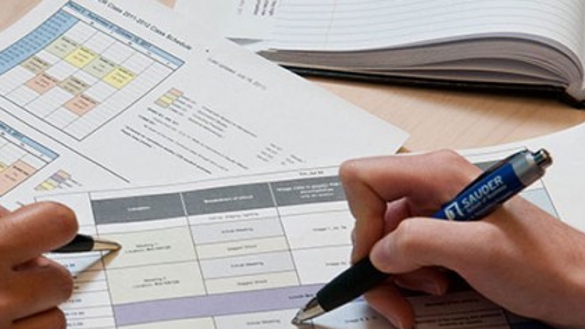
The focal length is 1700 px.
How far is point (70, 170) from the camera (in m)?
0.781
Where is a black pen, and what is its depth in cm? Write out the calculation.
Pixel: (455, 208)
Opposite edges: (293, 322), (546, 153)
Size in the image = sqrt((546 - 293)^2 + (322 - 153)^2) = 304 px
True size ≈ 12.5 cm
Depth = focal length * true size / size in the image = 1700 * 12.5 / 304 = 69.9 cm
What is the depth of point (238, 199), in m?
0.766
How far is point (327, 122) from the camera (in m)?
0.810
